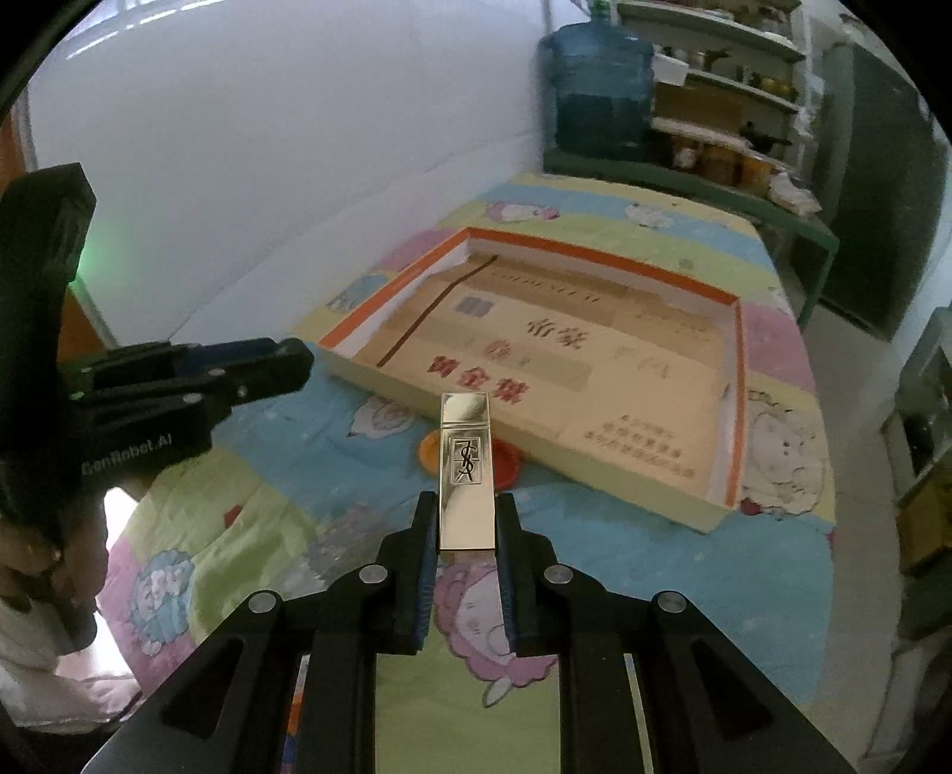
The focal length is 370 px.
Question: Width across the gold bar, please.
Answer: 1.7cm

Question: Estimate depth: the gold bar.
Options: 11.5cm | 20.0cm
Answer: 11.5cm

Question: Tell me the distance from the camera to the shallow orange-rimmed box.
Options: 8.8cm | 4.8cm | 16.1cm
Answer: 16.1cm

